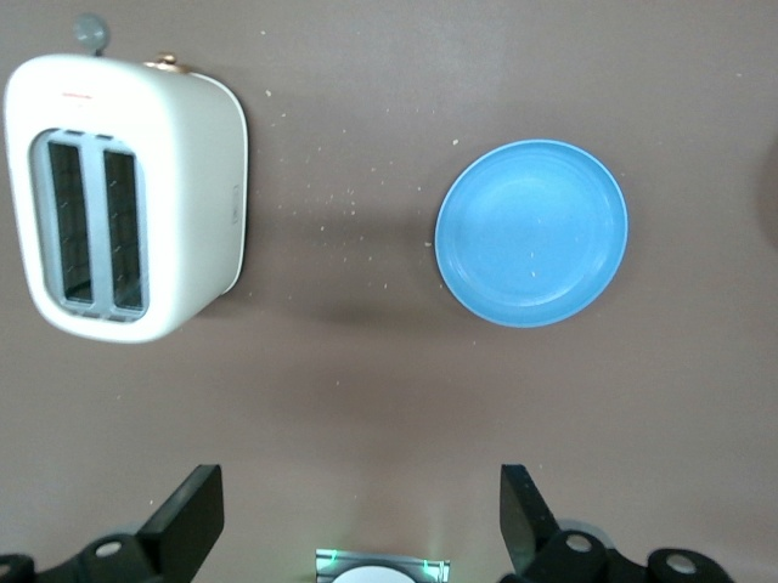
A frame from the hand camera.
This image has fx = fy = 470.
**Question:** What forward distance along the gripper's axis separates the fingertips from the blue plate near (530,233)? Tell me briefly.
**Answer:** Estimated 35.2 cm.

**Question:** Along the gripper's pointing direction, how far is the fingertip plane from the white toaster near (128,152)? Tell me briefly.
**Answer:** Close to 19.6 cm.

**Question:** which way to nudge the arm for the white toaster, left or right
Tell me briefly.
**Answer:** Looks like left.

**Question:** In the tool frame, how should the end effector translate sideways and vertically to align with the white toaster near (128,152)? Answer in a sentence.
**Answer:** You'd move 18.6 cm left and 15.3 cm up.

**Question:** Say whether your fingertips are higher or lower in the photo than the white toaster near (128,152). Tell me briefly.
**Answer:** In the photo, the fingertips appear lower than the white toaster near (128,152).

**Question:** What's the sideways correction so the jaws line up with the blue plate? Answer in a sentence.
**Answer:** It's 15.8 cm right.

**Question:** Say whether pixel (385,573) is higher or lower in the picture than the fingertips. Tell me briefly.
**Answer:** In the picture, pixel (385,573) appears lower than the fingertips.

